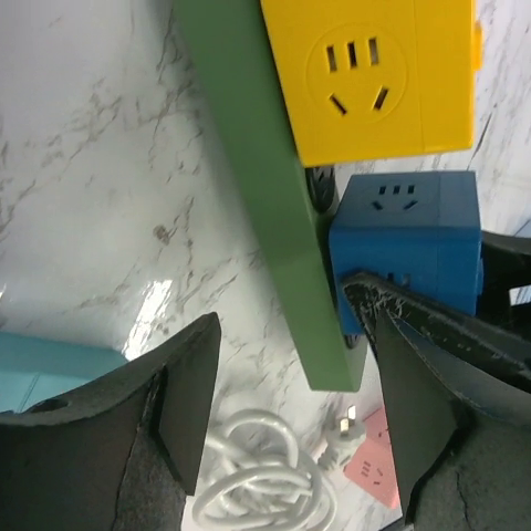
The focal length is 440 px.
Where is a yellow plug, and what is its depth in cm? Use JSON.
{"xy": [376, 72], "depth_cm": 12.8}
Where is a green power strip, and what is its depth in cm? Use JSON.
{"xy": [224, 32], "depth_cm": 13.7}
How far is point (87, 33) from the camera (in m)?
0.142
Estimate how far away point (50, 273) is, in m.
0.158
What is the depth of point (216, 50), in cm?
14.0
